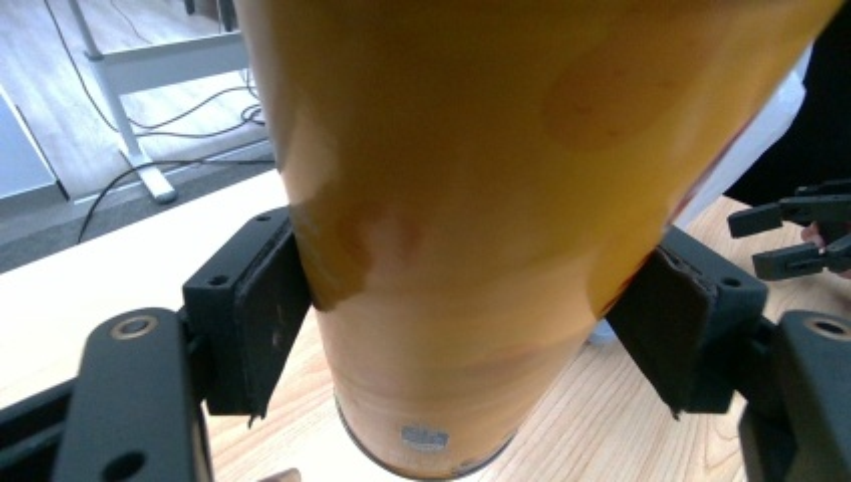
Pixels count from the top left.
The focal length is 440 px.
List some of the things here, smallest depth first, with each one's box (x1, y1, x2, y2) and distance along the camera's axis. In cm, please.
- white metal table leg: [68, 0, 177, 203], 150.4 cm
- black cable: [241, 104, 267, 127], 203.7 cm

